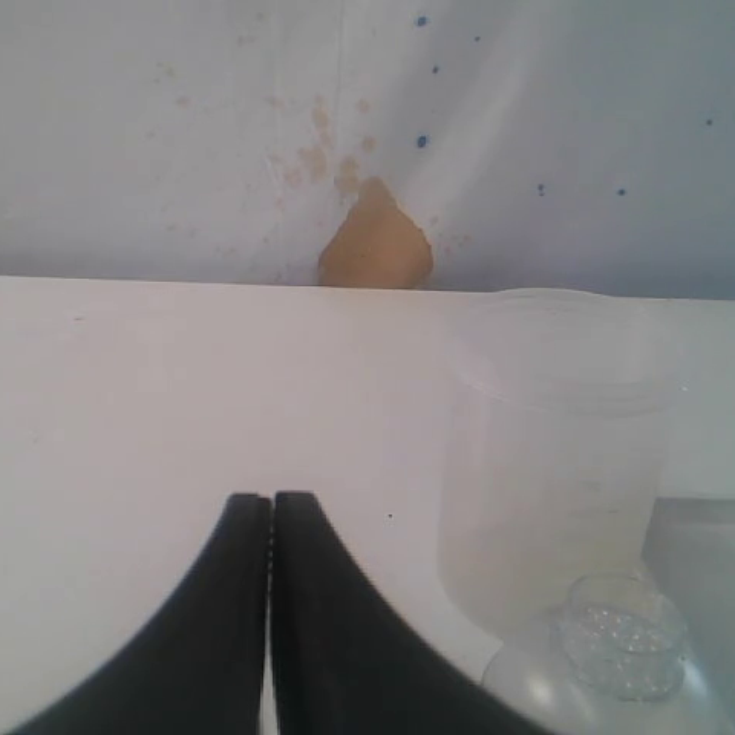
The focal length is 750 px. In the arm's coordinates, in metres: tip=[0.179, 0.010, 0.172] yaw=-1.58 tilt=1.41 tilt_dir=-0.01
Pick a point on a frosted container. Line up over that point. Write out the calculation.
Frosted container: pixel (552, 461)
Where the gripper would land: below the image
Offset right in the image ≈ 0.115 m
Offset up in the image ≈ 0.146 m
Image right, in the arm's axes = (cos(yaw), sin(yaw)) = (cos(-1.58), sin(-1.58)) = (-0.009, -1.000)
Image up, in the arm's axes = (-sin(yaw), cos(yaw)) = (1.000, -0.009)
Move = offset right × image right + offset up × image up = 0.115 × (-0.009, -1.000) + 0.146 × (1.000, -0.009) = (0.145, -0.116) m
New position = tip + move = (0.179, 0.010) + (0.145, -0.116) = (0.324, -0.106) m
Length of the move = √(0.145² + (-0.116)²) = 0.186 m
Already lined up (within 0.02 m)? 0.186 ≥ 0.02, so no
